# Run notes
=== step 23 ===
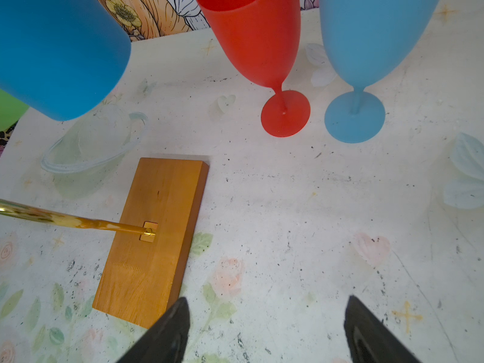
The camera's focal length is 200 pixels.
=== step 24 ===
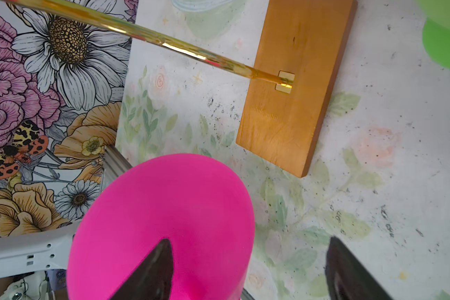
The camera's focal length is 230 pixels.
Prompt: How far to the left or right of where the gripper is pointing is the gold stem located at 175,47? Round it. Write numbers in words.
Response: Left six centimetres.

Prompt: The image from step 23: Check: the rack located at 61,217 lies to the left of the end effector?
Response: Yes.

